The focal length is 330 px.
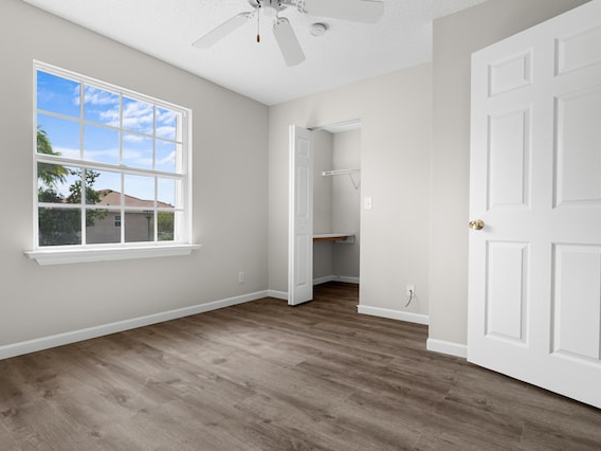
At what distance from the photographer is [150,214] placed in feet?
11.1

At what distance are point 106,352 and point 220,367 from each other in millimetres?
970

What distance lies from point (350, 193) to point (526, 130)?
3.90 meters

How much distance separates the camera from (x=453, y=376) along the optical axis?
7.28ft

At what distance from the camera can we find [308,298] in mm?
4408

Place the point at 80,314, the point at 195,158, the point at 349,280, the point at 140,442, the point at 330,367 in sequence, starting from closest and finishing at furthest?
the point at 140,442, the point at 330,367, the point at 80,314, the point at 195,158, the point at 349,280

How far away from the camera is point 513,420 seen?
172cm

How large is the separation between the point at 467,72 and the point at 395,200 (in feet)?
4.75

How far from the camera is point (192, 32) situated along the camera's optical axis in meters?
2.84

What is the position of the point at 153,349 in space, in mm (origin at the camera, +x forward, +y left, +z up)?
(2600, 1158, -980)

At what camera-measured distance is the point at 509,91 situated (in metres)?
2.22

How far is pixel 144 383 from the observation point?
2040mm

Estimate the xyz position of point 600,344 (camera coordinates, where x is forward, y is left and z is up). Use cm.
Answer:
(182, -158, -63)

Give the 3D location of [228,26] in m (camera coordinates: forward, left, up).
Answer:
(2.11, 0.46, 1.26)

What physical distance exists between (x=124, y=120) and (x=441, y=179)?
9.53ft

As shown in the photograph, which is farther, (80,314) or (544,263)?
(80,314)

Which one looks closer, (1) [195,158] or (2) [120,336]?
(2) [120,336]

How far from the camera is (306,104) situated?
14.4 feet

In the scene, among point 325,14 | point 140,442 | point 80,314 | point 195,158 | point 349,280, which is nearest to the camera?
point 140,442

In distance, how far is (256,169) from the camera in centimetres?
453

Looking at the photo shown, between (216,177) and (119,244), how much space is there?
134cm

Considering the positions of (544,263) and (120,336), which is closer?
(544,263)

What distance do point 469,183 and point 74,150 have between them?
10.5 feet
